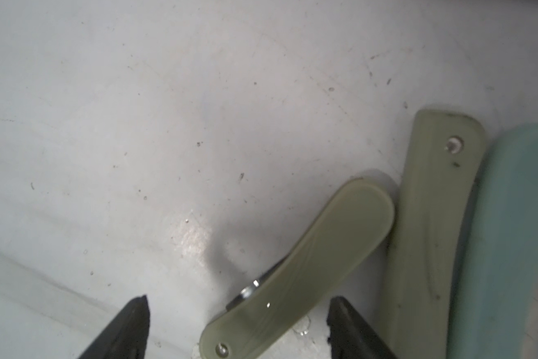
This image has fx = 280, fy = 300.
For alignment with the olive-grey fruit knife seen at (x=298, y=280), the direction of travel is right.
